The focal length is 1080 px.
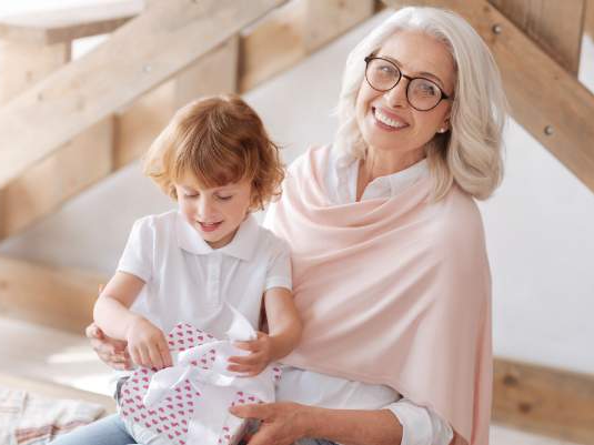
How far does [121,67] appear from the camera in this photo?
328 centimetres

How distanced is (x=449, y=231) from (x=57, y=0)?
8.21 ft

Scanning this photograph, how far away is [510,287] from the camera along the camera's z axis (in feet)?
11.9

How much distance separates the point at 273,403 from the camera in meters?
1.93

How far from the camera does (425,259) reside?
2.07 meters

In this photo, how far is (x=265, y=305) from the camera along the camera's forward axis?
2.05 metres

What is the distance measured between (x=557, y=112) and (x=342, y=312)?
961 mm

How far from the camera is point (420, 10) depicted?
2103 mm

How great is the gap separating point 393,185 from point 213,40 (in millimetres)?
1145

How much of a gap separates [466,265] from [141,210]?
2243 mm

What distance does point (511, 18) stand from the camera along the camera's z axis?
2.77 metres

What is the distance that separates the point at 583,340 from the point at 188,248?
1.97 m

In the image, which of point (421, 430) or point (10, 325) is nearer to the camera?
point (421, 430)

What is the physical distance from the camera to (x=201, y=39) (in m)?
3.14

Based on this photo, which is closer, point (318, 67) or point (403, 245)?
point (403, 245)

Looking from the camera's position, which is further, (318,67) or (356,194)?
(318,67)

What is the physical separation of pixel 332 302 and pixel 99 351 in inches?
18.4

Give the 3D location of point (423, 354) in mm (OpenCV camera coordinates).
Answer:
(242, 253, 2064)

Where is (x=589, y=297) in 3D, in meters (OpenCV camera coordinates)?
(0.96, 0.25, 3.54)

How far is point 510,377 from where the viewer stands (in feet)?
11.6

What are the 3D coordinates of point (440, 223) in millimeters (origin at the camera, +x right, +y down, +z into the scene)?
(276, 2, 2074)
